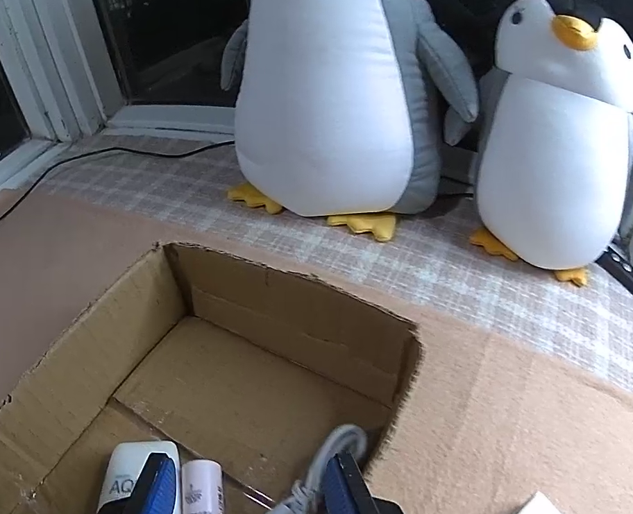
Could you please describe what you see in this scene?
An open cardboard box holds a few items, including a white object, a small pale cylinder and a grey cable. Behind it, plush penguins stand on a checked surface beside a window frame with dark panes. The gripper's dark and blue fingertips show at the bottom of the view.
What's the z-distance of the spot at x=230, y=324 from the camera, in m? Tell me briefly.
Measured from the camera, the spot at x=230, y=324 is 0.262m away.
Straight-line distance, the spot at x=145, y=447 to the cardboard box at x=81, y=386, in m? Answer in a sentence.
A straight line from the spot at x=145, y=447 to the cardboard box at x=81, y=386 would be 0.055m long.
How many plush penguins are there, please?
There are two plush penguins.
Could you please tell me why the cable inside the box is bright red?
The cable inside the box is actually grey, not bright red.
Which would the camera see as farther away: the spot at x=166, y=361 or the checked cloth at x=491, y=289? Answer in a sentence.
For the spot at x=166, y=361 versus the checked cloth at x=491, y=289, the deeper object is the checked cloth at x=491, y=289.
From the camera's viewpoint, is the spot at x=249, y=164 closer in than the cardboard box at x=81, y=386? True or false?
false
